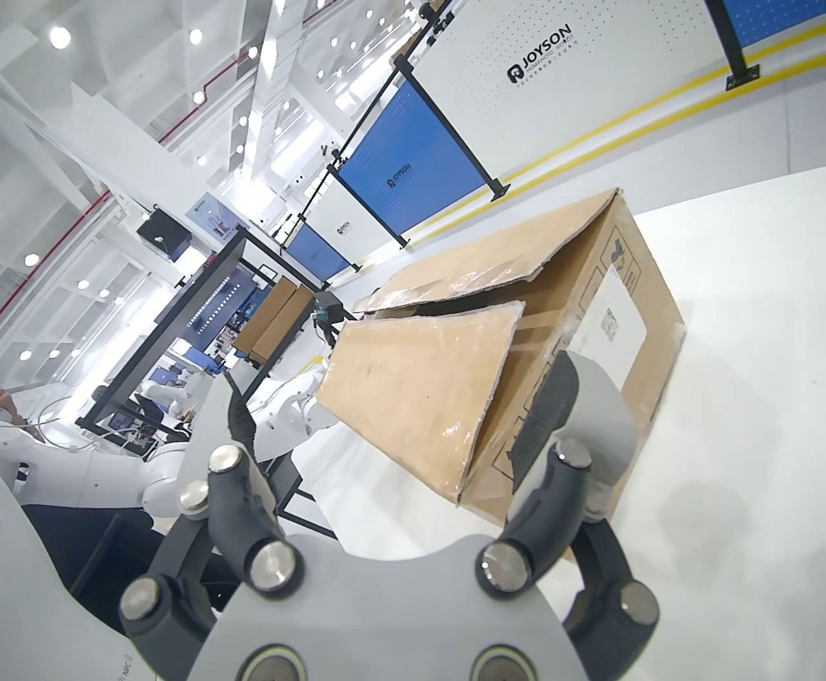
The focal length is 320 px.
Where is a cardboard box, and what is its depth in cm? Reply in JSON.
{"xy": [437, 379], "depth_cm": 23.3}
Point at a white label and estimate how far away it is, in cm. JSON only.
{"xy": [609, 336], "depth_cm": 22.1}
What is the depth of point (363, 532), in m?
0.442
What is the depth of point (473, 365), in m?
0.208
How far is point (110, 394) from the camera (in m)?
0.841
